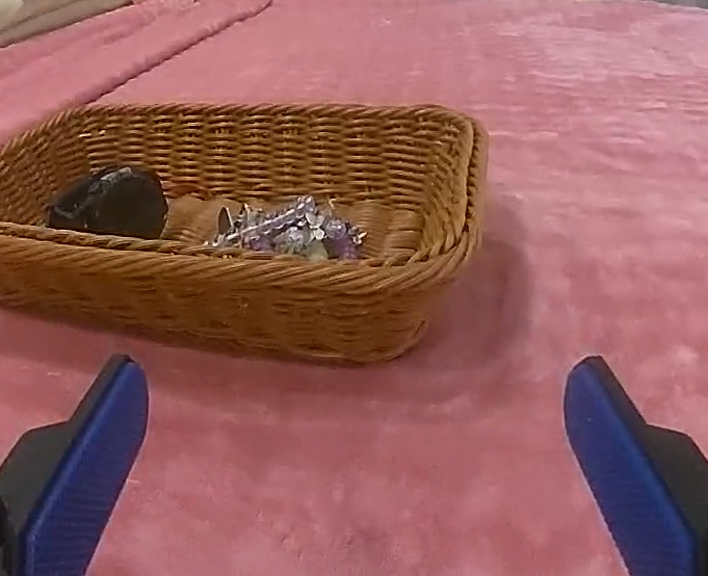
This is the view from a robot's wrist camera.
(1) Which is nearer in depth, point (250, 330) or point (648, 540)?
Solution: point (648, 540)
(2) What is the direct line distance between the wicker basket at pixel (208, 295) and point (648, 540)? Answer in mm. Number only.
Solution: 200
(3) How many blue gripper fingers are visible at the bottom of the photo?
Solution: There are two blue gripper fingers.
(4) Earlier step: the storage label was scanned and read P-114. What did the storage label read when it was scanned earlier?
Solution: The storage label read P-114.
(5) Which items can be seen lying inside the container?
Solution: A dark rounded object and a shiny beaded cluster
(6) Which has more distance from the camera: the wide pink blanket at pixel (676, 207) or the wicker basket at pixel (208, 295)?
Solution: wide pink blanket
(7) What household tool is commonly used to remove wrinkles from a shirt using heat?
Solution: A clothes iron
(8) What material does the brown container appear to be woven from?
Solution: Wicker
